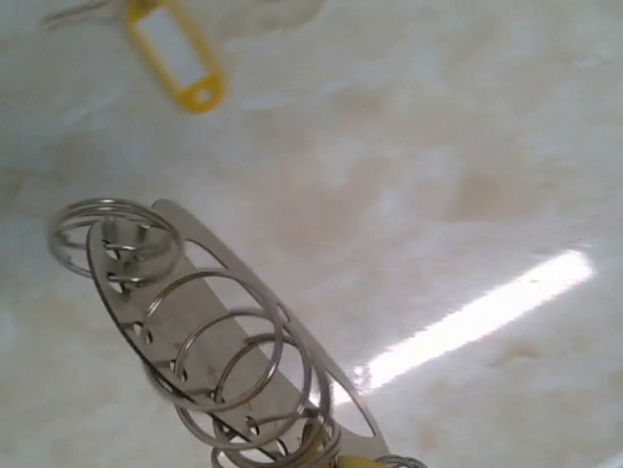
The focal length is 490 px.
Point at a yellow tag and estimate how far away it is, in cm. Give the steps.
Location: (166, 34)
Opposite edges: (154, 66), (200, 35)
Apparent span = √((200 − 154)² + (66 − 35)²) = 55 px
True span ≈ 2.3 cm
Depth = focal length × true span / apparent span = 490 × 2.3 / 55 = 20.5 cm
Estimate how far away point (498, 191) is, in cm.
22.7
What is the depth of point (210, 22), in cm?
19.7
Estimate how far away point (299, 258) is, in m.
0.222
